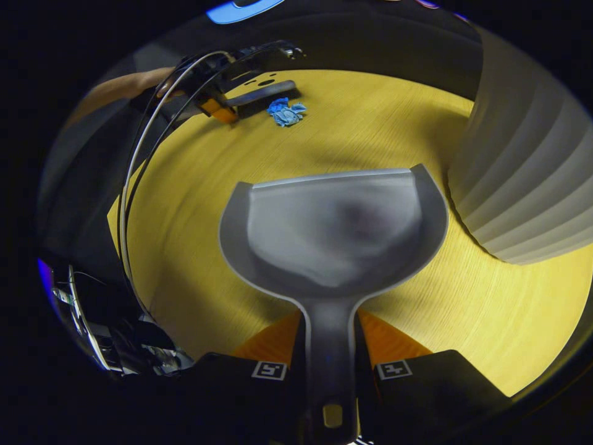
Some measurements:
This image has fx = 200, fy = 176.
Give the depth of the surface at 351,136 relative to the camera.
23.2 cm

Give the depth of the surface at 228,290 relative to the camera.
19.1 cm

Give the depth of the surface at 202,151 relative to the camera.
32.1 cm

